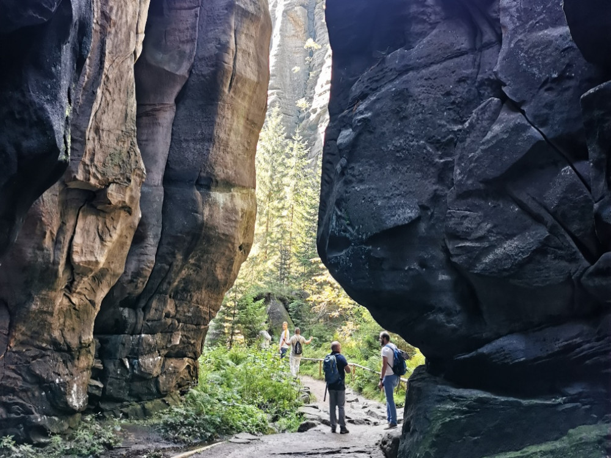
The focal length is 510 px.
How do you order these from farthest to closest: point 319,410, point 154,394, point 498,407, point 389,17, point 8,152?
point 319,410, point 154,394, point 389,17, point 498,407, point 8,152

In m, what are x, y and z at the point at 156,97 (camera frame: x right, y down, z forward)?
(-3.33, -2.94, 11.33)

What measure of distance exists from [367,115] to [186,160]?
5.55 metres

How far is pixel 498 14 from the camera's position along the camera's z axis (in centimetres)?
623

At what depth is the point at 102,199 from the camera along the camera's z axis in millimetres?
8570

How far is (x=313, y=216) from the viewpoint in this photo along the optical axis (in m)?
31.0

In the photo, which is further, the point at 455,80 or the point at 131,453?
the point at 131,453

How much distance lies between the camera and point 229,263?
11.9 meters

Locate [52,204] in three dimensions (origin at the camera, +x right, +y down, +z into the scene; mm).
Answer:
(-3889, -372, 7797)

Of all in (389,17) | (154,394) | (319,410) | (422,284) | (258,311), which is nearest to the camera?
(422,284)

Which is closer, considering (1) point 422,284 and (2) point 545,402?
(2) point 545,402

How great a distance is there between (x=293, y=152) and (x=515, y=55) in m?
28.1

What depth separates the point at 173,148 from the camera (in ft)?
37.5

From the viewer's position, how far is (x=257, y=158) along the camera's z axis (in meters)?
33.9

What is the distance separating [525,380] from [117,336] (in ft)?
25.6

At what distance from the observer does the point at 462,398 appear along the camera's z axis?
5.51m

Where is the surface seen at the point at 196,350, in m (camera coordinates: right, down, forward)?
(-2.56, 2.86, 11.90)

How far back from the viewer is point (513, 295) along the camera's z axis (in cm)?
537

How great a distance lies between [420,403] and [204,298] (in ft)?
22.7

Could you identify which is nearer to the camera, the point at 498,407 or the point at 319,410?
the point at 498,407

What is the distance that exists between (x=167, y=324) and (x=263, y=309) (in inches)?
434

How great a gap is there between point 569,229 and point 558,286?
1.87ft

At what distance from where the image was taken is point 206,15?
39.1 ft
